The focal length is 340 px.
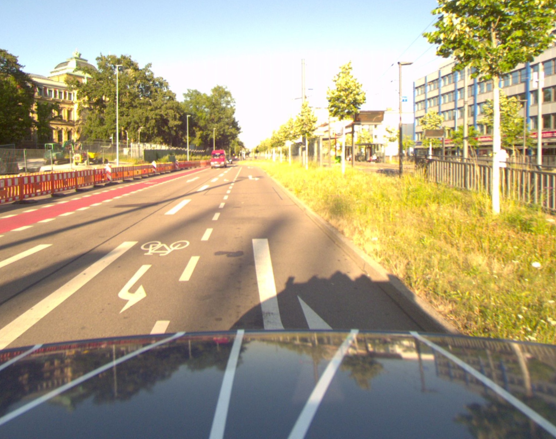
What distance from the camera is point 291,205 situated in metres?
11.0

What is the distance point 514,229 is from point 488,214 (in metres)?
0.45

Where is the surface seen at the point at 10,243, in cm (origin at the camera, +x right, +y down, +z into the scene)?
(-569, 52, 675)

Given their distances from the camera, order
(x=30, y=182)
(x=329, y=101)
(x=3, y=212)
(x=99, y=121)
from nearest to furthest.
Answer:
(x=3, y=212), (x=30, y=182), (x=329, y=101), (x=99, y=121)

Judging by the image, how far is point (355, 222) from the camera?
24.8 feet

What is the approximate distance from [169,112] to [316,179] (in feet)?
196

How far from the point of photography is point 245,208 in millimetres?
10360

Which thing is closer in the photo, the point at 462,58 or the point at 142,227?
the point at 462,58

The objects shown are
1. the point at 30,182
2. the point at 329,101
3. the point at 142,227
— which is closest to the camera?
the point at 142,227

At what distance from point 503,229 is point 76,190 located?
17361 mm

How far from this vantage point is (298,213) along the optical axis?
9.49 metres

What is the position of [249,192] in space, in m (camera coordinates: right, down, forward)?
(-1.34, -1.21, 14.70)

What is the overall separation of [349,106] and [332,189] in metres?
5.55

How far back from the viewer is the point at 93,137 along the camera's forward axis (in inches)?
2736

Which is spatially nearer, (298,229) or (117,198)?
(298,229)

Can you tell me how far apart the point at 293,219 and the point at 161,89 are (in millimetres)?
65959

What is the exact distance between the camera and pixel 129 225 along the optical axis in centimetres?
830

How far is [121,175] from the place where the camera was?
2221 centimetres

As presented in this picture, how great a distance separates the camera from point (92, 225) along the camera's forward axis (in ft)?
27.3

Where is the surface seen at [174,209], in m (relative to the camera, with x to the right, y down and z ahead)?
(-3.34, -0.32, 10.48)

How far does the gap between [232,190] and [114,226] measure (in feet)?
26.4

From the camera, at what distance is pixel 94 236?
23.2 ft

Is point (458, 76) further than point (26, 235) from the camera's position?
No
